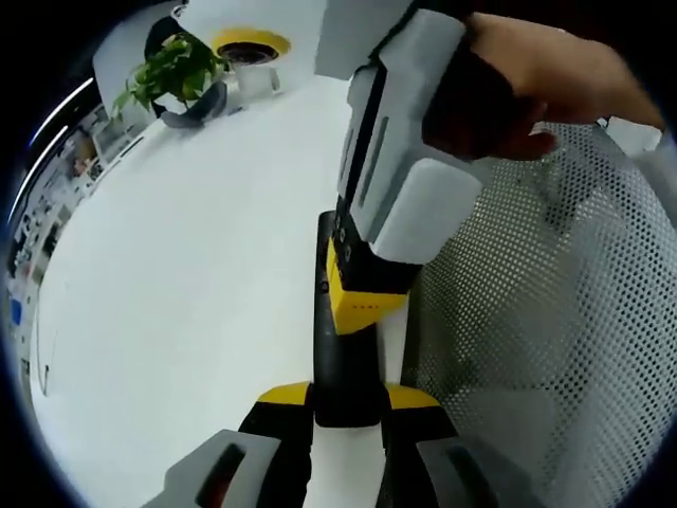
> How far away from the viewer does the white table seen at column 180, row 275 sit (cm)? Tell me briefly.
16.3 centimeters or so.
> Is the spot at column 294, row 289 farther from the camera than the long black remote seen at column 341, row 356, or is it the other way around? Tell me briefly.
The spot at column 294, row 289, I'd say.
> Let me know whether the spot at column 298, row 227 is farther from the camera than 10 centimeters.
yes
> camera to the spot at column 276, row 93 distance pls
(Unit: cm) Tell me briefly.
Somewhere near 41.3 centimeters.
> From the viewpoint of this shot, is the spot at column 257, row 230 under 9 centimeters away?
no
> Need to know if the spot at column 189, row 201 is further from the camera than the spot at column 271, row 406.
yes
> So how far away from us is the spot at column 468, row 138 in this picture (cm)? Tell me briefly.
About 3.9 centimeters from the camera.
